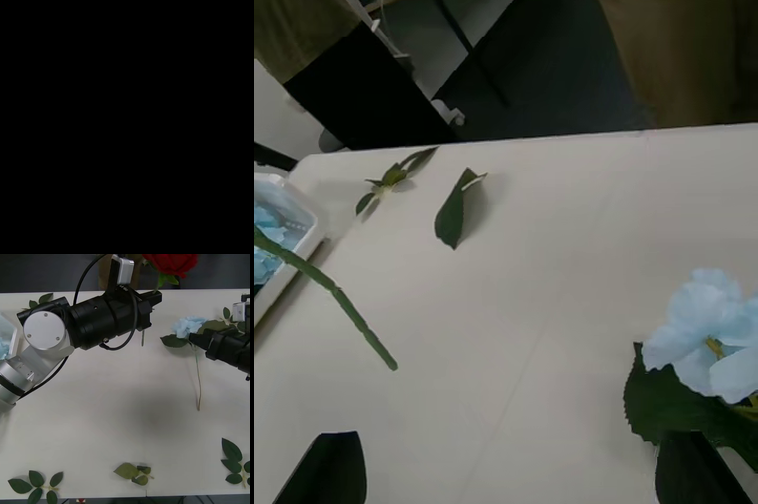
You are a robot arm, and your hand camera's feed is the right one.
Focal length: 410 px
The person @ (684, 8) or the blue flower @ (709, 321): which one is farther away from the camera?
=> The person
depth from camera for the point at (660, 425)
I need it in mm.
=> 226 millimeters
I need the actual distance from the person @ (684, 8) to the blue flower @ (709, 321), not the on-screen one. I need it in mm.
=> 578 millimeters
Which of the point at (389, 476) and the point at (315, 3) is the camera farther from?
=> The point at (315, 3)
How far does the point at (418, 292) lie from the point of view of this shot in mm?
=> 457 millimeters
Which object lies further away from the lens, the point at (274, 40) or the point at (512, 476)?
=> The point at (274, 40)
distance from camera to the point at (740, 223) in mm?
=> 304 millimeters
